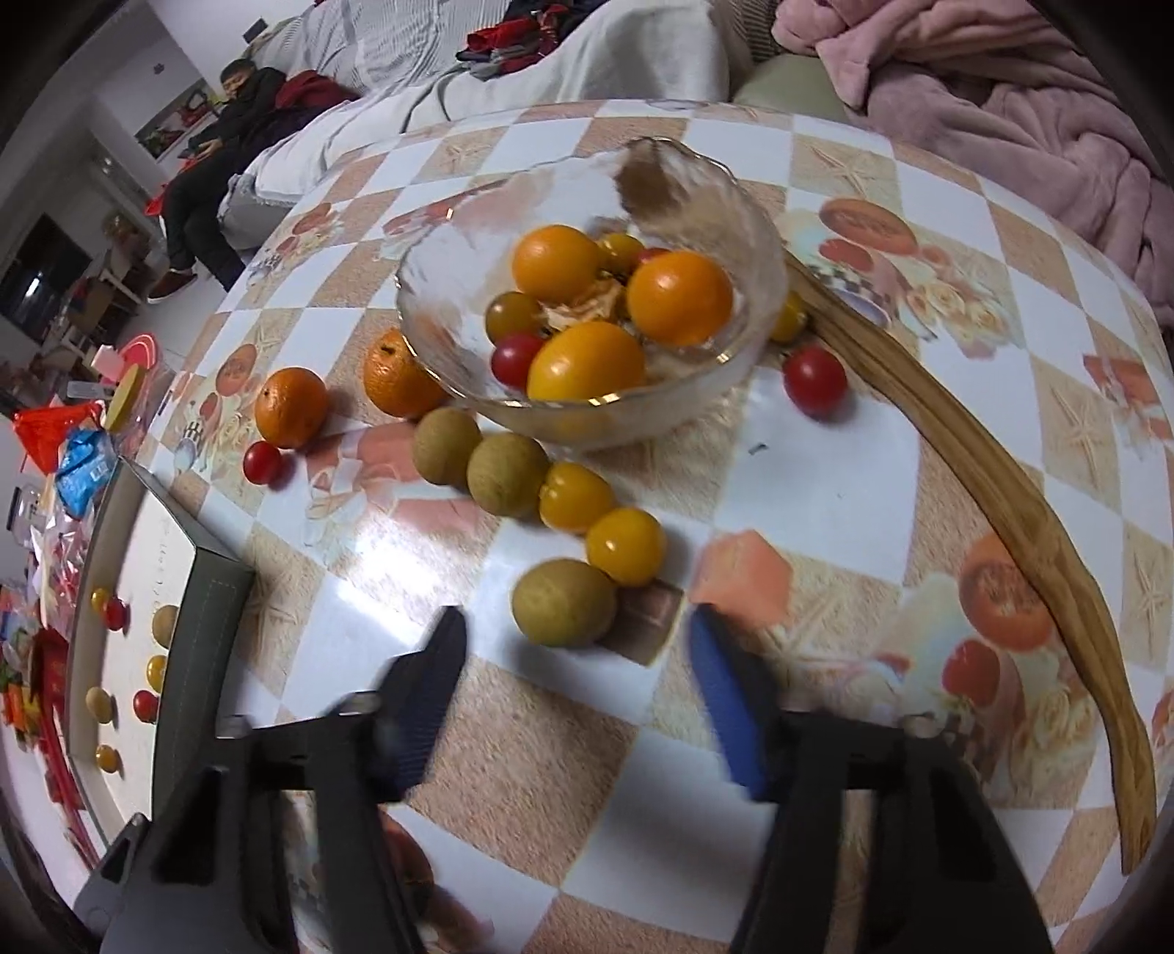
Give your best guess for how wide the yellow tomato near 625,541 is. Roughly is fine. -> 22 mm
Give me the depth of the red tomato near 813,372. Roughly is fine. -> 124 mm
